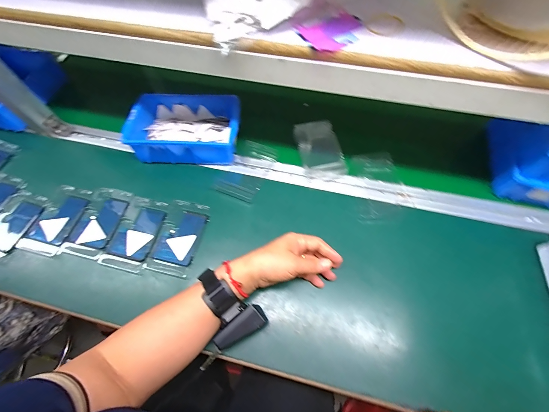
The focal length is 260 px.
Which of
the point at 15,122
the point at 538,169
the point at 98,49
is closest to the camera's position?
the point at 98,49

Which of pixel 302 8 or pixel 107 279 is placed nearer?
pixel 302 8

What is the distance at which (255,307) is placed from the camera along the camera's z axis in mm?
347

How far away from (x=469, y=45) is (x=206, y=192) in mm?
419

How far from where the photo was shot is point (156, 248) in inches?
16.41

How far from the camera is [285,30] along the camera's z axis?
12.12 inches

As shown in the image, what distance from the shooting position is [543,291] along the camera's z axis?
383 mm

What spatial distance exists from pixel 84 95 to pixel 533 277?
97.4 cm

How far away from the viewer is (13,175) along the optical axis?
49.5 centimetres

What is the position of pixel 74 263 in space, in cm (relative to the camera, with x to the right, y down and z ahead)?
(-32.1, 9.2, 41.1)

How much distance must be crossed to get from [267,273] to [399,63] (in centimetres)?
29.3

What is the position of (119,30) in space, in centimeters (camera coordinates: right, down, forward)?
(-19.7, -22.2, 32.5)

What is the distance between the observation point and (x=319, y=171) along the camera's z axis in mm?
471

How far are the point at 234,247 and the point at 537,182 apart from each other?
49.0cm

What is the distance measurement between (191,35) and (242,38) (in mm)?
66

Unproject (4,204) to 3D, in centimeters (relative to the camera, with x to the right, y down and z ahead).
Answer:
(-47.9, -0.3, 45.4)

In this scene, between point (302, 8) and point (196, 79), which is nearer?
point (302, 8)

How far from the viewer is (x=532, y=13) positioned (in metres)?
0.285

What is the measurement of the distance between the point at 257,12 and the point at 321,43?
0.265 feet

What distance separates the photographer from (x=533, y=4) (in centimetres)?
28.2

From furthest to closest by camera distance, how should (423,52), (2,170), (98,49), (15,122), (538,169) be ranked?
(15,122), (2,170), (538,169), (98,49), (423,52)

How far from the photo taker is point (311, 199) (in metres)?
0.462

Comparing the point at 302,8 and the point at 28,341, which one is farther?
the point at 28,341
